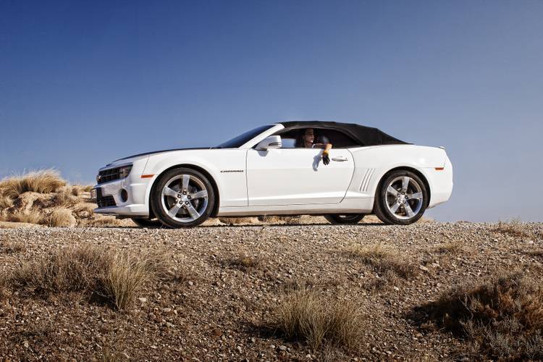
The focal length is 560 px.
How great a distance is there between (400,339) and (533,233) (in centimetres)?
520

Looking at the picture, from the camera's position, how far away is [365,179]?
944cm

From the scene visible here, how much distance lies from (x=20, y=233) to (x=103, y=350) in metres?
3.61

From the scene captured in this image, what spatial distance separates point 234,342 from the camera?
19.4 feet

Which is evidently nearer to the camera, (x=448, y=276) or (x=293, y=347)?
(x=293, y=347)

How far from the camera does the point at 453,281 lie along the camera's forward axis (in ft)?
25.1

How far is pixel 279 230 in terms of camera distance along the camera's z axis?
8.86 m

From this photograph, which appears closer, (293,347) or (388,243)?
(293,347)

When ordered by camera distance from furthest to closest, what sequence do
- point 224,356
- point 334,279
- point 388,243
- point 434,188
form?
point 434,188 > point 388,243 > point 334,279 > point 224,356

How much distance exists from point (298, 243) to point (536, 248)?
4.04 m

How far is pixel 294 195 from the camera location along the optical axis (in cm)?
889

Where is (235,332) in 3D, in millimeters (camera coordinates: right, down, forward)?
(-389, 1646, 6043)

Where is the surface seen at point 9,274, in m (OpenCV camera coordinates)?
(-3.14, 1.11, 6.67)

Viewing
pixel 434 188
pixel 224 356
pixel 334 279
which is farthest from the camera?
pixel 434 188

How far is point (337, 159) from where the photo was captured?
9242 mm

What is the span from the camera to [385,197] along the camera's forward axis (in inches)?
380

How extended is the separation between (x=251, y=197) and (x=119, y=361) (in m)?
3.90

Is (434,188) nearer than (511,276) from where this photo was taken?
No

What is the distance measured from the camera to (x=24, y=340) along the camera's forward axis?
5625 mm

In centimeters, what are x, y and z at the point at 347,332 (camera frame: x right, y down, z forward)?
(82, 163, 600)

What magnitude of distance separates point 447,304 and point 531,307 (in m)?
0.96

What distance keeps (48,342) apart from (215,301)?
185cm

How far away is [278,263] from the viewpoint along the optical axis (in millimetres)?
7465
